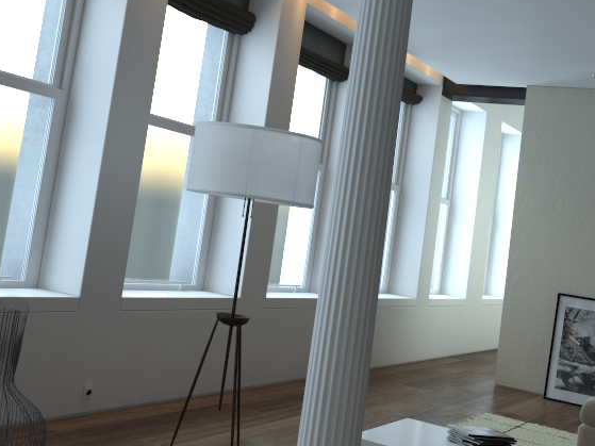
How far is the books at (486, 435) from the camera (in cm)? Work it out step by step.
Endpoints: (447, 433), (514, 438)
Actual size ≈ 37.8 cm
Size in the image = √((514 − 447)² + (438 − 433)²) = 67 px
Focal length ≈ 940 px
Distance = focal length × actual size ÷ size in the image = 940 × 37.8 ÷ 67 = 530.3 cm
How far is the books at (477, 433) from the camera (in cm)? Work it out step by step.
Endpoints: (448, 433), (514, 438)
Actual size ≈ 37.6 cm
Size in the image = √((514 − 448)² + (438 − 433)²) = 66 px
Distance = focal length × actual size ÷ size in the image = 940 × 37.6 ÷ 66 = 535.5 cm
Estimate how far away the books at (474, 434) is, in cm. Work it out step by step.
Endpoints: (447, 430), (499, 438)
Actual size ≈ 29.9 cm
Size in the image = √((499 − 447)² + (438 − 430)²) = 53 px
Distance = focal length × actual size ÷ size in the image = 940 × 29.9 ÷ 53 = 530.3 cm
